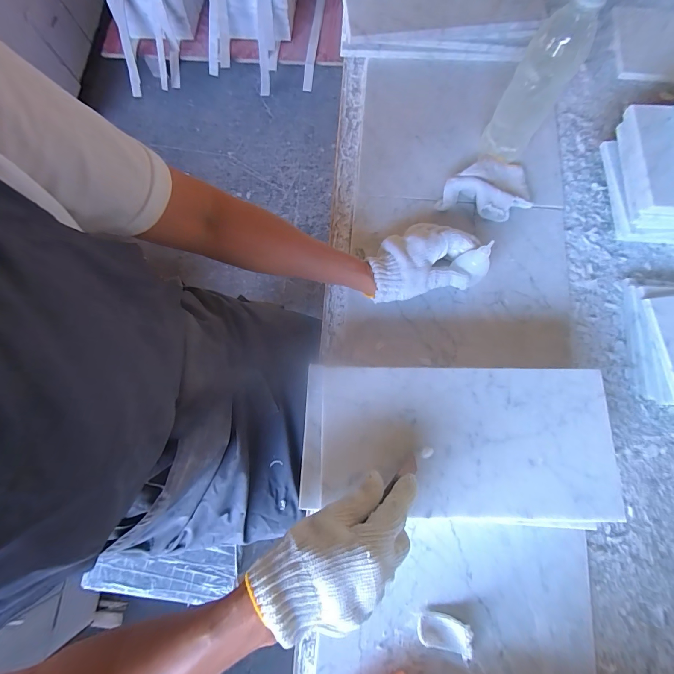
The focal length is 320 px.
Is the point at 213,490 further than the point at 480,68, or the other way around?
the point at 480,68

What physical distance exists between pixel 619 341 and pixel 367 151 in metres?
0.458

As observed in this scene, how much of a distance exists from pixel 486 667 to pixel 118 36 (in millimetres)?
2189

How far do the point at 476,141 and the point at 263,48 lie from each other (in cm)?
132.0

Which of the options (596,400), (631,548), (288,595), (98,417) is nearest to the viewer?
(98,417)

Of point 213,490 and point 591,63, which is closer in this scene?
point 213,490

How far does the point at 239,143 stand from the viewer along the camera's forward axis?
4.841 feet

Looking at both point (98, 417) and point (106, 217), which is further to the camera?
point (106, 217)

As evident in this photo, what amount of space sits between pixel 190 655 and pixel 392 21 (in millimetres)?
817

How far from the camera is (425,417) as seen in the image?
34.5cm

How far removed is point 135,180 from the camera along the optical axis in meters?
0.247

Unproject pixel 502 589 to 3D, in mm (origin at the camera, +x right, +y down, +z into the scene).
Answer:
(190, 290, 372)

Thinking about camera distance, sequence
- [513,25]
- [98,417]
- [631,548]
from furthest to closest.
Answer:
[513,25], [631,548], [98,417]

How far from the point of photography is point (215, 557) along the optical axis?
528 mm

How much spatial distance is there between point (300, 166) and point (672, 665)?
5.406 ft

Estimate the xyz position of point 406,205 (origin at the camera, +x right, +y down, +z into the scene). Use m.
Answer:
(0.104, -0.196, 0.483)

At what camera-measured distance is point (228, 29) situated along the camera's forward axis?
133.9 cm

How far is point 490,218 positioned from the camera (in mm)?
466

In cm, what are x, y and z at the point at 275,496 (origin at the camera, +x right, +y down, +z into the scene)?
(-8.9, 23.1, 46.7)

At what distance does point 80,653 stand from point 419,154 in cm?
67.5

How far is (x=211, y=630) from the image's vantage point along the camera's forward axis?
0.231 m

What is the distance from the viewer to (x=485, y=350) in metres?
0.432

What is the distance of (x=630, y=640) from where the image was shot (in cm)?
36.8
